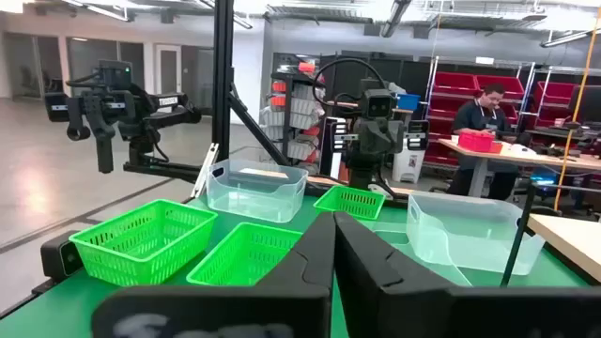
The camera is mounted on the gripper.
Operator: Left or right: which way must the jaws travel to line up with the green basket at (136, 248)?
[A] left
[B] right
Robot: A
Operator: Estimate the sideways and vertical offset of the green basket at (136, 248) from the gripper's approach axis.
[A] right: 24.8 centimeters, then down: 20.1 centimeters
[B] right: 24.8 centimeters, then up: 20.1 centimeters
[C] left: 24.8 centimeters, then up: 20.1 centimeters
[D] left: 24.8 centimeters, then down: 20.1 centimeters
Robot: D
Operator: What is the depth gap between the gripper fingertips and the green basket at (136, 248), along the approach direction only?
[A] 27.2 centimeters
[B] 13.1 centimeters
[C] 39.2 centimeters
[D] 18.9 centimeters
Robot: A
